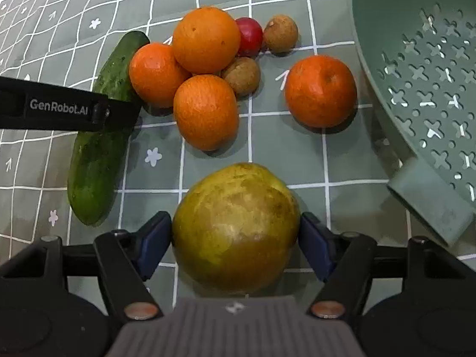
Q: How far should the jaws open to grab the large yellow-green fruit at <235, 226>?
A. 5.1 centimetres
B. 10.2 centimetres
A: A
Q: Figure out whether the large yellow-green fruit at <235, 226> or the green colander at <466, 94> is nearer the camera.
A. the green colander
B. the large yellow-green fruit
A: B
